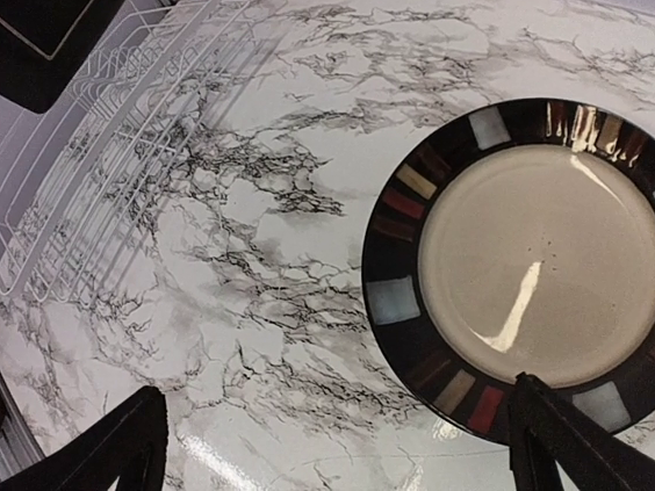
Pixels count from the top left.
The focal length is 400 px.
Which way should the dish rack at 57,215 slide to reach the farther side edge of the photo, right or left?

right

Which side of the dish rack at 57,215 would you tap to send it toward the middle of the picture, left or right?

left

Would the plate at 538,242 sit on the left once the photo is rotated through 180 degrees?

yes

